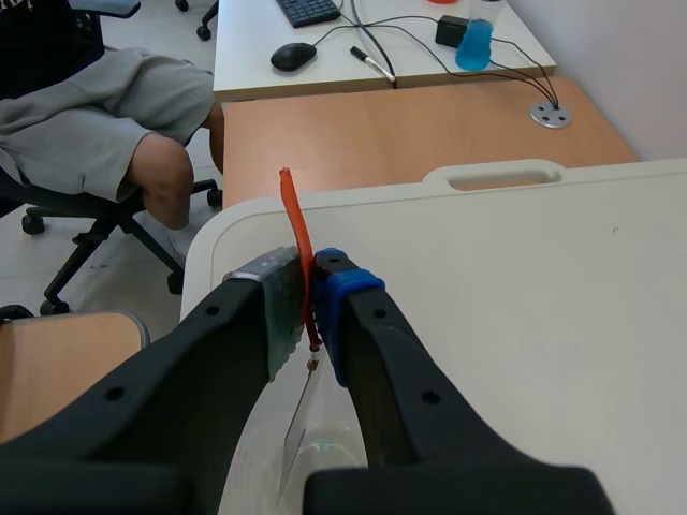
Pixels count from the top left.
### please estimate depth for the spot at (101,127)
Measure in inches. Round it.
35 in from the camera.

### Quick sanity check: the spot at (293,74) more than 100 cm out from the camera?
nope

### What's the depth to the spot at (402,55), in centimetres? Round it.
85 cm or so.

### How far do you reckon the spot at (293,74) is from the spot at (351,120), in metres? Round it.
approx 0.17 m

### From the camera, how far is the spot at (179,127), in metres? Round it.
About 1.07 m.

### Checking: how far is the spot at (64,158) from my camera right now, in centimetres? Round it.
89 cm or so.

